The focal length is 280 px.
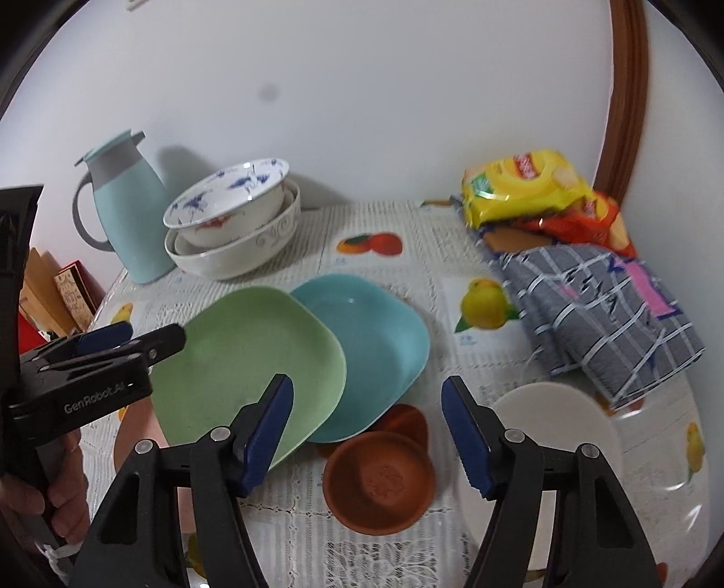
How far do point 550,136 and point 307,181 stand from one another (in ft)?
1.433

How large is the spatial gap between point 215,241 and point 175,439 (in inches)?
8.39

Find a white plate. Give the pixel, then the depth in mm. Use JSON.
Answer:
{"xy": [543, 416], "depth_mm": 154}

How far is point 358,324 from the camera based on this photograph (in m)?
0.256

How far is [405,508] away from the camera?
5.66 inches

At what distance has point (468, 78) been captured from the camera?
0.945 feet

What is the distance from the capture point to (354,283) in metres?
0.267

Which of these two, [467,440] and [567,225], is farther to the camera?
[567,225]

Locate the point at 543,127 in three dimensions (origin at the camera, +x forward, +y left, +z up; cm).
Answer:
(33.3, -30.4, 31.3)

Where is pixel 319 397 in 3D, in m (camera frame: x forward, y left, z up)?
(0.169, 0.030, -0.056)

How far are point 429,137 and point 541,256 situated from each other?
253 mm

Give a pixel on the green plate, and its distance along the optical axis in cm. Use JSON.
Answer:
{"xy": [253, 357], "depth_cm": 20.3}

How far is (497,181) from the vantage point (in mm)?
309

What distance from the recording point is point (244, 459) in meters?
0.065

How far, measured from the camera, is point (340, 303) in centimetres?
27.1

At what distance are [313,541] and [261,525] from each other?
0.137ft

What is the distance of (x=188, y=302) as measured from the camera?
0.305m

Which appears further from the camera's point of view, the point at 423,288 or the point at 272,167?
the point at 272,167

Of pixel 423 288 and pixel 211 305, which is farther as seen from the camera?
pixel 423 288
